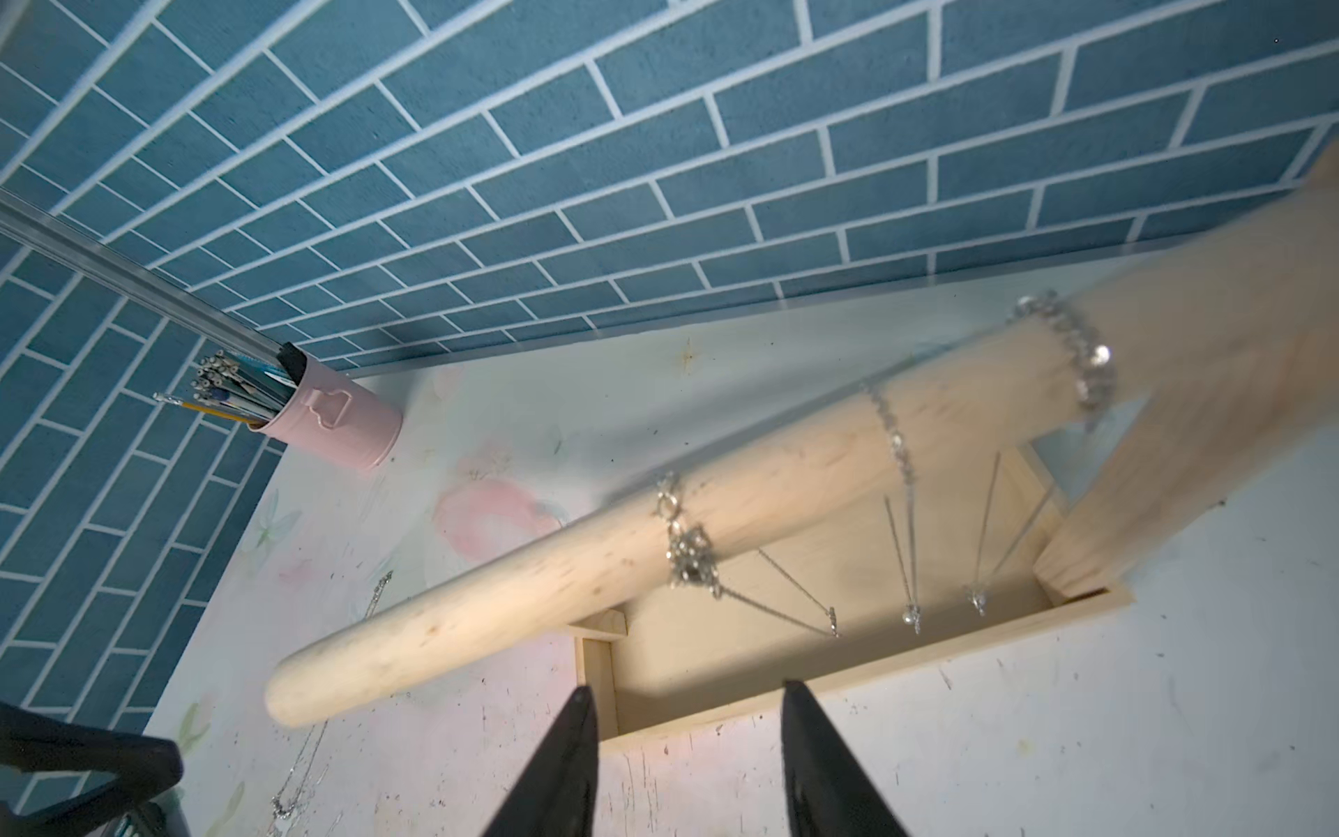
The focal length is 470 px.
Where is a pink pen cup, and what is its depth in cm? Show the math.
Pixel: (332, 420)
Edge pixels: (315, 454), (353, 382)
Span in the image = √((353 - 315)² + (454 - 382)²) = 81 px
Real span ≈ 8.8 cm
Depth = focal length · real span / span in the image = 470 · 8.8 / 81 = 51.1 cm
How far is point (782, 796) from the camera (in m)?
0.275
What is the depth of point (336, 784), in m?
0.414
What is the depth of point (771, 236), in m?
0.390
